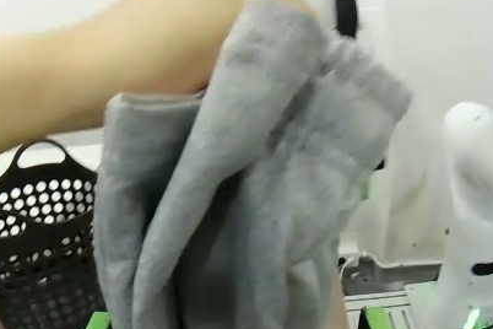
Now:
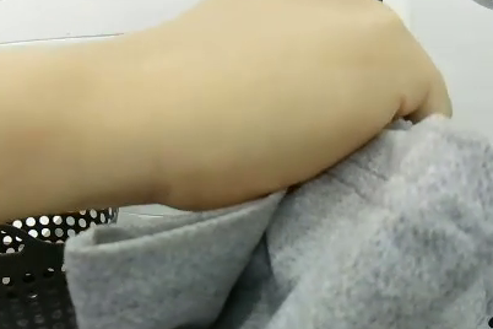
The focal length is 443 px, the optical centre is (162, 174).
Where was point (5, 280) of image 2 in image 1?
[12, 258]
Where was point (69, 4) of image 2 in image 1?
[58, 7]
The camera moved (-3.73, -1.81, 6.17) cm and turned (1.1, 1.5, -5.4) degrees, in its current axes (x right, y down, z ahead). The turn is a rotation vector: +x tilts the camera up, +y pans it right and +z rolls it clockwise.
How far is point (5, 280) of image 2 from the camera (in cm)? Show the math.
Match in image 1: (12, 258)
Lens distortion: too large to triangulate
Estimated depth ≈ 45.0 cm
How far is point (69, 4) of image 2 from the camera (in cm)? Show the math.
Match in image 1: (58, 7)
Lens distortion: too large to triangulate
Estimated depth ≈ 164.1 cm
